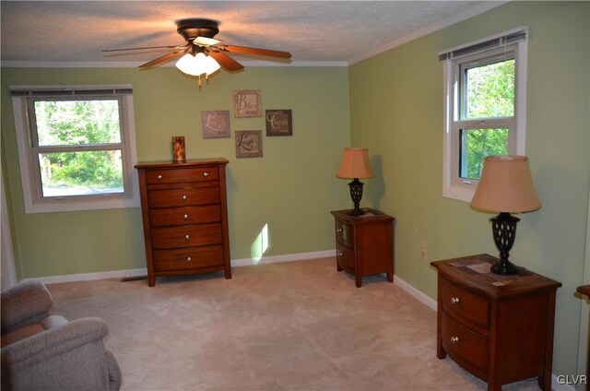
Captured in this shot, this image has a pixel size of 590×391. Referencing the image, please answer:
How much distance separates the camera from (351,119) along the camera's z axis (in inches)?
201

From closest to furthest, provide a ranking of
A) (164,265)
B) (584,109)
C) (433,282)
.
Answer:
(584,109), (433,282), (164,265)

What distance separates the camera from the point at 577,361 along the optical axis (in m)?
2.38

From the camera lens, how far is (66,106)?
454cm

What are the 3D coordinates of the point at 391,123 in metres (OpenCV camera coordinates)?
(0.90, -0.68, 4.18)

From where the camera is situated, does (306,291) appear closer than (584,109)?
No

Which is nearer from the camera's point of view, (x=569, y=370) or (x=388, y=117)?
(x=569, y=370)

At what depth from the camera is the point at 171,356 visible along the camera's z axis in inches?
119

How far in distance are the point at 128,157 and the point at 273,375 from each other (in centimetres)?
293

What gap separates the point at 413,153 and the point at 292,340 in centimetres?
186

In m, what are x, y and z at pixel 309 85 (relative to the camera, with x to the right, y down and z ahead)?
(0.16, -1.23, 5.01)

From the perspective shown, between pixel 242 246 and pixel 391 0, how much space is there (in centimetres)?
318

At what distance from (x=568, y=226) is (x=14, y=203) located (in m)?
4.74

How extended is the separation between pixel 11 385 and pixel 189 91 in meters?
3.38

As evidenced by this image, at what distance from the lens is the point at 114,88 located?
4480mm

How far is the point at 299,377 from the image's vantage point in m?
2.72

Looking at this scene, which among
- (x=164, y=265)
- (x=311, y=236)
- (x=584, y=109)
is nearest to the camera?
(x=584, y=109)

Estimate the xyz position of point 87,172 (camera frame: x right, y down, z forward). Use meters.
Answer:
(-2.17, -0.24, 4.66)

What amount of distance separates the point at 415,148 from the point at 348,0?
5.19 ft

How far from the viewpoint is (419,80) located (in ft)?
12.0

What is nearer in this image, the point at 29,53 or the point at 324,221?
the point at 29,53

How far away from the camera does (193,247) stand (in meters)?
4.45

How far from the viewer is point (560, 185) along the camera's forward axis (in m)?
2.40
